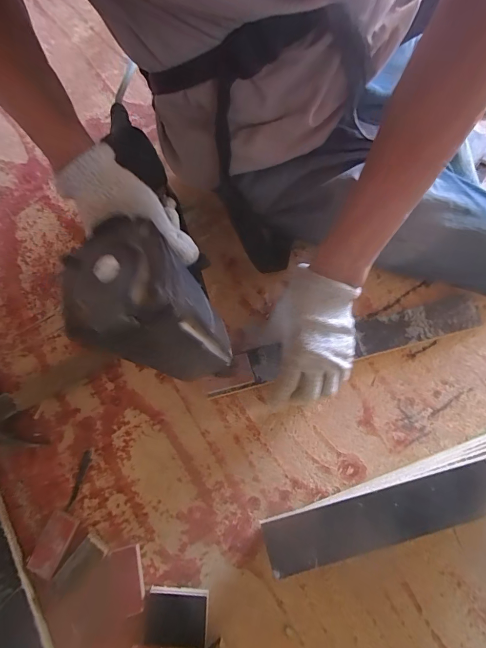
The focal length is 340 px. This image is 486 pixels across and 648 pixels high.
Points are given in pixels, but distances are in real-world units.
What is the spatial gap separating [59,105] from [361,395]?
443mm

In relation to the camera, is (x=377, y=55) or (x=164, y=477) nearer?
(x=377, y=55)

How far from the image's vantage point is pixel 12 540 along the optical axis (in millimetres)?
394

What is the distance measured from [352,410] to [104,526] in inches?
13.10

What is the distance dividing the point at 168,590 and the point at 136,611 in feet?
0.122

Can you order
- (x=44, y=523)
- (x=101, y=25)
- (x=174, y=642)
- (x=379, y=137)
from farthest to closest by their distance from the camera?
(x=101, y=25) → (x=44, y=523) → (x=174, y=642) → (x=379, y=137)

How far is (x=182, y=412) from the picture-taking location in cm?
44.5

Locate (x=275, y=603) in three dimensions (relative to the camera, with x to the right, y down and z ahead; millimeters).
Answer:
(35, 305, 375)

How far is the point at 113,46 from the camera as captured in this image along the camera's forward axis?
657mm

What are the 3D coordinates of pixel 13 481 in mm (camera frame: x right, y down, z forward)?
(-281, 194, 422)

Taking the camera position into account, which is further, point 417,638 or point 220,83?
point 417,638

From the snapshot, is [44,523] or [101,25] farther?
[101,25]

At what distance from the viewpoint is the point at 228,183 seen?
0.387 m

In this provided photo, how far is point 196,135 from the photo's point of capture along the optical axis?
0.380m

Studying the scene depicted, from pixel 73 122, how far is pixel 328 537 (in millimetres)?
437

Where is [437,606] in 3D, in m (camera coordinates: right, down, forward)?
(0.211, 0.306, 0.373)

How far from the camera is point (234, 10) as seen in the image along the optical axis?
0.259 meters

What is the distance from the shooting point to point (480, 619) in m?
0.370

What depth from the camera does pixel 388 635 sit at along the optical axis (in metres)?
0.366

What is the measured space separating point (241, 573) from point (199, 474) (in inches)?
4.52

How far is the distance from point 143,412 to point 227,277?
0.220 m

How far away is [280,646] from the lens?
0.363m

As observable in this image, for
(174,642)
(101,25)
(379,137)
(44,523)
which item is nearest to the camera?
(379,137)
